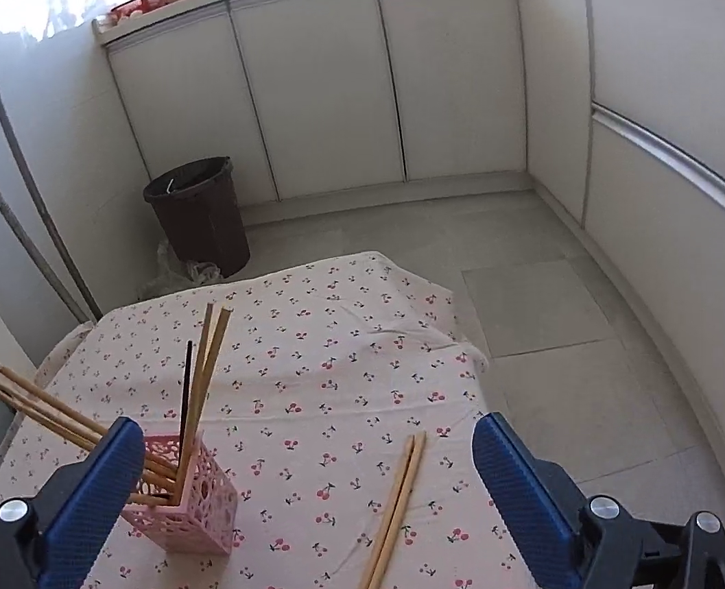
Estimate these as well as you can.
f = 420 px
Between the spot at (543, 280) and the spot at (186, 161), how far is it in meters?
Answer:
approx. 1.085 m
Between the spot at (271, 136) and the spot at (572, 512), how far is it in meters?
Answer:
approx. 1.258 m
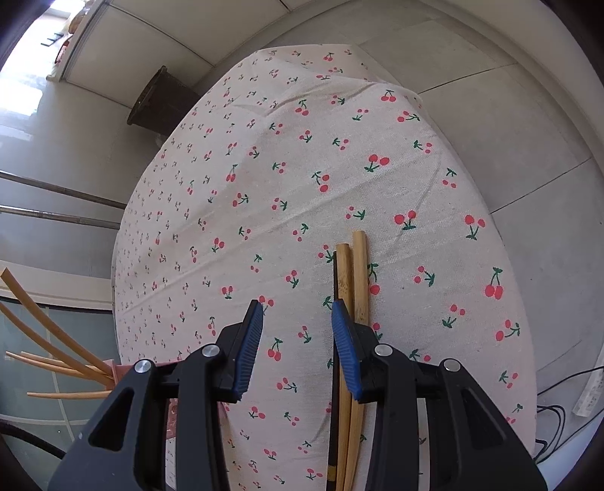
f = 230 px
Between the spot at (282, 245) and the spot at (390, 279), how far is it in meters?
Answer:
approx. 0.081 m
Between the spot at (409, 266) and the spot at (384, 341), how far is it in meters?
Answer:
approx. 0.046 m
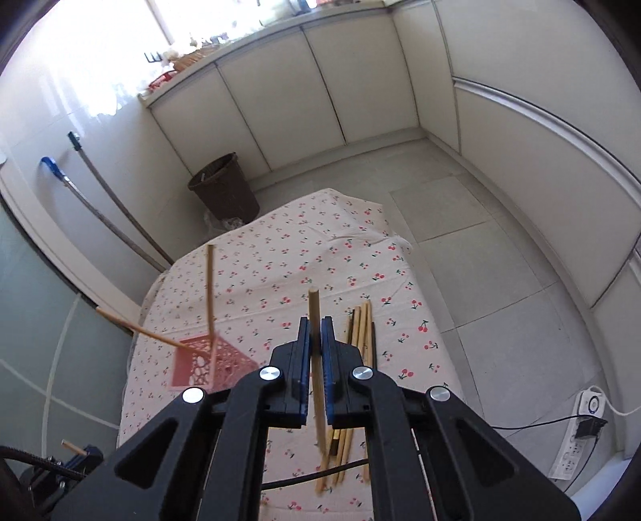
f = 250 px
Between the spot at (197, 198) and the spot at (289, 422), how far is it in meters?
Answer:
approx. 1.317 m
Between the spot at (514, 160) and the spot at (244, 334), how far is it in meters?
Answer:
approx. 0.787 m
